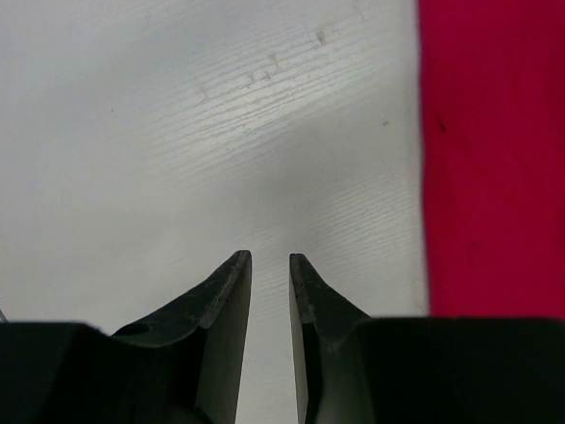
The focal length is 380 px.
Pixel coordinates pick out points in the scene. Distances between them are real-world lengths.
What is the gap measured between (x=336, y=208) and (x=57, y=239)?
0.617 ft

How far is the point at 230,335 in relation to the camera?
110 mm

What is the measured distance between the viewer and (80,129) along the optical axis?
0.234m

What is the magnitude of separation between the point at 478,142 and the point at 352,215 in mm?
85

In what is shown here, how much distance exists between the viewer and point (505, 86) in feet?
0.701

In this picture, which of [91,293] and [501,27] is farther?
[91,293]

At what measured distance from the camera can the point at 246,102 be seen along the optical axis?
226mm

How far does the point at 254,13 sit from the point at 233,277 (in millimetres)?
165

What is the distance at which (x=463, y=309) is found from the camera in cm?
24.4

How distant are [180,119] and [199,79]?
0.027m

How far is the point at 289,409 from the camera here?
273 millimetres

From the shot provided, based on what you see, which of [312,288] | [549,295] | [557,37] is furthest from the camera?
[549,295]

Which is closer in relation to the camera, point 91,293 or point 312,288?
point 312,288

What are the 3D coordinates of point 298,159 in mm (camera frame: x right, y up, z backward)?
(10, 32, -232)

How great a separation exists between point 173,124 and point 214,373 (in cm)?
18.0

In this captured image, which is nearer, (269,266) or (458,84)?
(458,84)

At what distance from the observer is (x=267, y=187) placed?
0.237m

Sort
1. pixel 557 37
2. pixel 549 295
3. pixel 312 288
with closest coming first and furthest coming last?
1. pixel 312 288
2. pixel 557 37
3. pixel 549 295

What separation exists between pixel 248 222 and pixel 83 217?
110mm

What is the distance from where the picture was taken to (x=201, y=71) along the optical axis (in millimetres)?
223

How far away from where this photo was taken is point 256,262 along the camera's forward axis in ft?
0.815

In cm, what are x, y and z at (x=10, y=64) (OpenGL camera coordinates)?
(-16.6, 8.9, -22.7)

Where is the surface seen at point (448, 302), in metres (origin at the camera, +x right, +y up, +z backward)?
(0.109, -0.059, -0.244)
